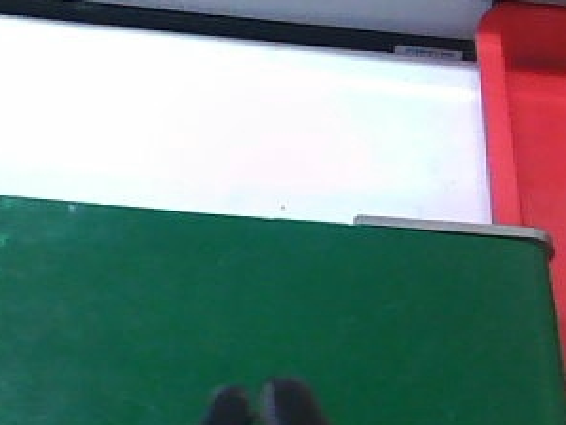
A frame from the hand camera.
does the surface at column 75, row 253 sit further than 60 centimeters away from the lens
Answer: no
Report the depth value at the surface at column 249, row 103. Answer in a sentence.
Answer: I'd say 49.9 centimeters.
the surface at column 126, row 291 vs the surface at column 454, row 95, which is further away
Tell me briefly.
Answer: Looks like the surface at column 454, row 95.
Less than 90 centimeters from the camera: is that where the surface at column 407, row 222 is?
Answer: yes
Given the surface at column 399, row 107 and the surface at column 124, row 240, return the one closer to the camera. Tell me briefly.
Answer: Closer: the surface at column 124, row 240
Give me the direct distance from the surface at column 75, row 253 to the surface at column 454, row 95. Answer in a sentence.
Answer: They're about 24.9 centimeters apart.
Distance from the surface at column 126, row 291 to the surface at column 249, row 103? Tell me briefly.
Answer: About 18.3 centimeters.
